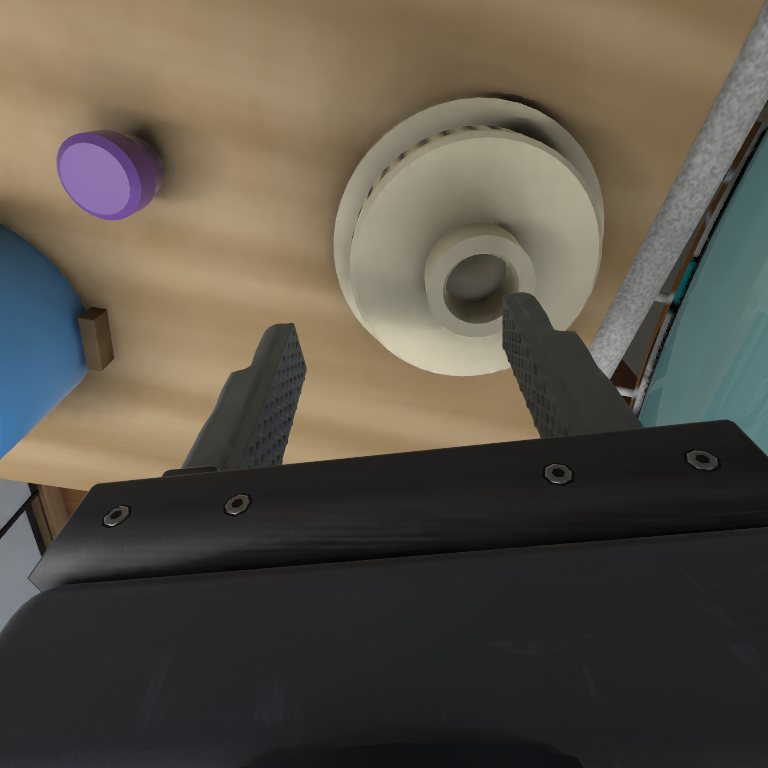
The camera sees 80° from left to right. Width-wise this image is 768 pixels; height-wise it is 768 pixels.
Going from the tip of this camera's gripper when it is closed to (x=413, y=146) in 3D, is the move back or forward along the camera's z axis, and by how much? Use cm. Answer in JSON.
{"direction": "forward", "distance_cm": 2.4}

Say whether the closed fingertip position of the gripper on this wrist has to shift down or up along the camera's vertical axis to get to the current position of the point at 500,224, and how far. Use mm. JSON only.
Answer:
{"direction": "up", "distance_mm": 46}

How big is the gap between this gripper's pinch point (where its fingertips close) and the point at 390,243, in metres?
0.048

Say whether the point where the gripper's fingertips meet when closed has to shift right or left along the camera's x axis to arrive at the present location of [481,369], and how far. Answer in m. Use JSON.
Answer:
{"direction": "right", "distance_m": 0.041}

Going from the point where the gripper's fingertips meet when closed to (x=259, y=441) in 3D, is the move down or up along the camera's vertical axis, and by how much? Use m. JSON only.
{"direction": "down", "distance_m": 0.032}

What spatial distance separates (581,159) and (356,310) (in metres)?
0.119

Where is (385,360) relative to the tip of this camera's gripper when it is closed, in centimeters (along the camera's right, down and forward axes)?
(-0.5, 0.4, 10.0)

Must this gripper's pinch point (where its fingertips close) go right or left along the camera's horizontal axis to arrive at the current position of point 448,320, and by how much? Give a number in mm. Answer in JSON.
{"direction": "right", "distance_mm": 21}

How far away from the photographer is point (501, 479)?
0.231 feet

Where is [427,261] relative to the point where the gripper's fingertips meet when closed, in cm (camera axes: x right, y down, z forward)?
(1.2, -3.3, 2.7)

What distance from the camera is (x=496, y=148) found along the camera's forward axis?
0.169 m

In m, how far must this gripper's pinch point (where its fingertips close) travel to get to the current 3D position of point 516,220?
0.070

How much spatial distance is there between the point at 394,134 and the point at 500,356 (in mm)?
107

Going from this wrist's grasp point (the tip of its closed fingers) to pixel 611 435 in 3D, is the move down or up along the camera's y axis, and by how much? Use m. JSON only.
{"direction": "down", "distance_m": 0.026}

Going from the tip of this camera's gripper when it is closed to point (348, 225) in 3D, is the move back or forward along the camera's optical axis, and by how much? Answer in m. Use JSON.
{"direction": "forward", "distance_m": 0.047}

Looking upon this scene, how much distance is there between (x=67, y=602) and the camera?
0.063 metres

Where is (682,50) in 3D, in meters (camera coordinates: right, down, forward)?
(0.118, -0.132, 0.182)

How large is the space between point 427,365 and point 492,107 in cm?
11.0

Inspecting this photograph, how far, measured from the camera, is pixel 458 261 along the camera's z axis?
0.174m

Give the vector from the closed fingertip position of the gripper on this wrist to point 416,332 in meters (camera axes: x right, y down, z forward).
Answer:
(0.009, -0.006, 0.048)
